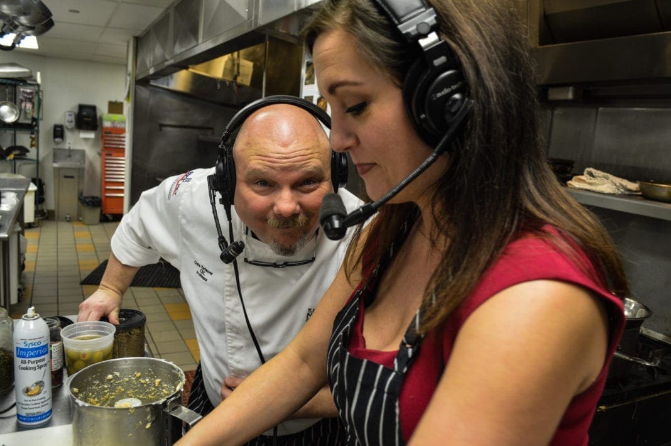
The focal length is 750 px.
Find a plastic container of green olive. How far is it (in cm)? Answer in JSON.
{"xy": [87, 344], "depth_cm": 145.2}
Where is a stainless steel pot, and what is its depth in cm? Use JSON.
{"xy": [128, 403], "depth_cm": 125.1}
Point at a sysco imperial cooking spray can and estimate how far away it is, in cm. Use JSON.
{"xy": [31, 369], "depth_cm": 133.0}
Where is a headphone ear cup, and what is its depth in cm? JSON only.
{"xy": [432, 99], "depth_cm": 94.6}
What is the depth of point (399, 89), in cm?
99.2
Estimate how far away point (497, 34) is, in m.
0.962
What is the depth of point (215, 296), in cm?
171.5
